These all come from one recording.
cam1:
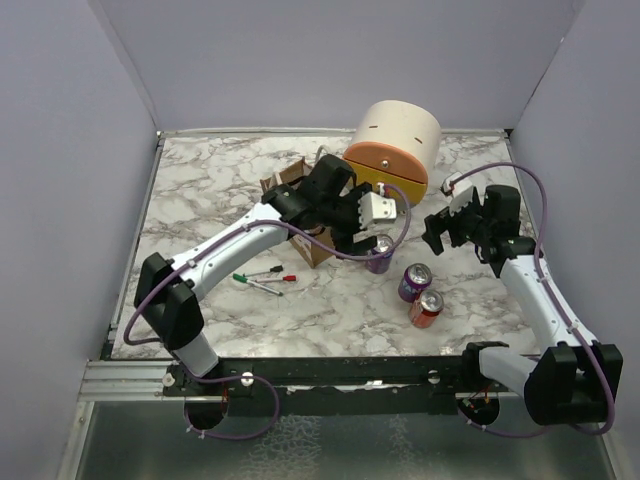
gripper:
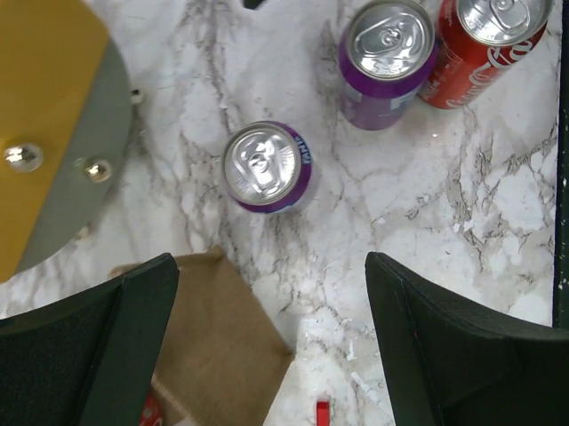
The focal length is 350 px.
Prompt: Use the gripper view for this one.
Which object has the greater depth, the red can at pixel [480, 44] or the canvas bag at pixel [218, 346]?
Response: The canvas bag

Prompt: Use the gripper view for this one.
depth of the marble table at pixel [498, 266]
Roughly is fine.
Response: 31 centimeters

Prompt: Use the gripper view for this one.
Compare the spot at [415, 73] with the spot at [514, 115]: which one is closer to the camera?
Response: The spot at [415, 73]

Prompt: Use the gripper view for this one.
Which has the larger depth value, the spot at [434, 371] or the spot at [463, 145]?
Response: The spot at [463, 145]

